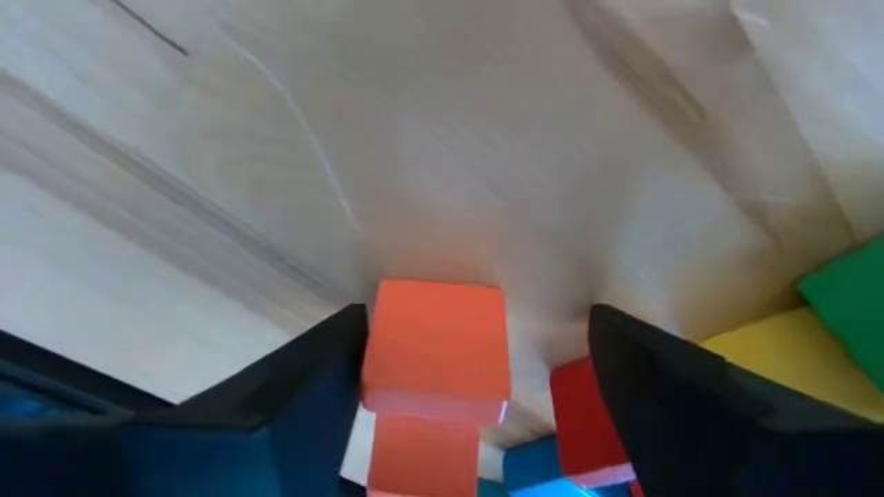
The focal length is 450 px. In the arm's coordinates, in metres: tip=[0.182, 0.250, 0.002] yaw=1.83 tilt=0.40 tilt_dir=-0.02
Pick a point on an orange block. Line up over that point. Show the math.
Orange block: pixel (435, 344)
Going straight down, the gripper lands at: (484, 321)
Gap right in the picture: about -0.010 m
Gap up in the picture: about 0.009 m (as if seen from straight overhead; perspective puts the point's pixel below the landing spot)
Picture right, in the arm's axes = (cos(yaw), sin(yaw)) = (cos(1.83), sin(1.83)) = (-0.256, 0.967)
Picture up, in the arm's axes = (-sin(yaw), cos(yaw)) = (-0.967, -0.256)
Move = gap right * picture right + gap up * picture up = -0.010 * (-0.256, 0.967) + 0.009 * (-0.967, -0.256) = (-0.006, -0.012) m
New position = tip + move = (0.182, 0.250) + (-0.006, -0.012) = (0.176, 0.238) m
Length of the move = sqrt((-0.006)^2 + (-0.012)^2) = 0.013 m
Lined up before moving (within 0.02 m)? 0.013 < 0.02, so yes
